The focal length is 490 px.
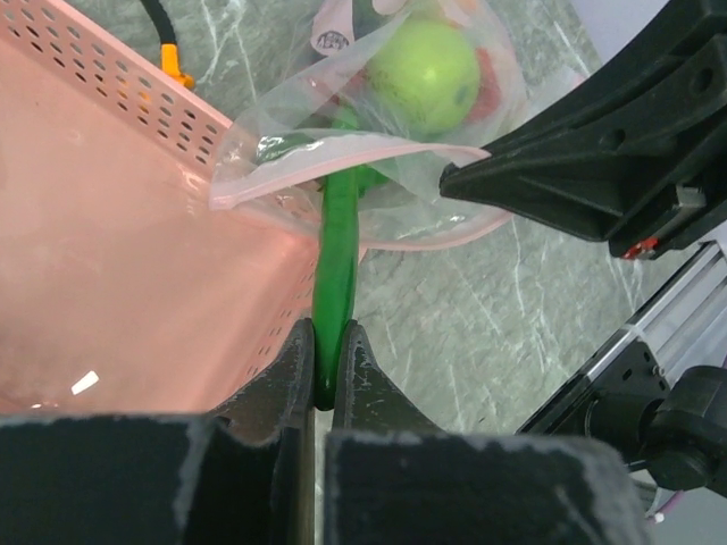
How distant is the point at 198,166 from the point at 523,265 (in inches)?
11.93

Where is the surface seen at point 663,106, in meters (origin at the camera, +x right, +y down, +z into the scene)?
(0.100, -0.056, 0.164)

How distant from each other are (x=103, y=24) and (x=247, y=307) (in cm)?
22.7

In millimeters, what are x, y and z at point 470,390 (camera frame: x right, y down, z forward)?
(92, 101, 423)

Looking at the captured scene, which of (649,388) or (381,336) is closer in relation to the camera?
(381,336)

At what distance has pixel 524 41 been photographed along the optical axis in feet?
1.69

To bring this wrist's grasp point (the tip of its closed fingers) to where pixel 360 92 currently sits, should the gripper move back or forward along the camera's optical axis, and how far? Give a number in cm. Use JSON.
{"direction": "forward", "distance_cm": 9.4}

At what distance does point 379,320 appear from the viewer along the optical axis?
0.40 metres

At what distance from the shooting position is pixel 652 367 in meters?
0.51

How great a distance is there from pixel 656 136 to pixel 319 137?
0.402ft

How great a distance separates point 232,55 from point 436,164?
0.24 m

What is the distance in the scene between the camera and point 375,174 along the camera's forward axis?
8.85 inches

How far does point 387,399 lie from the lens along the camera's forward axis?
8.7 centimetres

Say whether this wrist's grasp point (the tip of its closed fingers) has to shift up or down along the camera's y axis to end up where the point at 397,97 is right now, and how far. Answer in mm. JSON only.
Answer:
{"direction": "up", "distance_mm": 106}

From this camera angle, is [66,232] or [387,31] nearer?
[387,31]

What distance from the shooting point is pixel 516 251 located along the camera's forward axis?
1.531 ft

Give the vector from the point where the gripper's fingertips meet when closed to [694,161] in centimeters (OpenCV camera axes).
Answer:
(12.5, -5.7, 2.4)

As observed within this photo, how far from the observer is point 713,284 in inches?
22.83

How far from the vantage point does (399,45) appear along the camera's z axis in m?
0.25

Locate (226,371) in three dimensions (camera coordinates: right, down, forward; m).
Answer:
(-0.096, 0.070, 0.341)

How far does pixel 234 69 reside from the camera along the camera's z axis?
1.251ft

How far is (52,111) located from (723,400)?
1.662 ft

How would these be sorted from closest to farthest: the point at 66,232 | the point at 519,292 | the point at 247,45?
the point at 66,232 < the point at 247,45 < the point at 519,292

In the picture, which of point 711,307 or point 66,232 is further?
point 711,307

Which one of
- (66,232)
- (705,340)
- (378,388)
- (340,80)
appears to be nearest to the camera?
(378,388)

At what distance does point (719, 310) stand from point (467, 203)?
1.624 ft

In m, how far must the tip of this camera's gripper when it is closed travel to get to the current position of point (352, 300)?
0.01
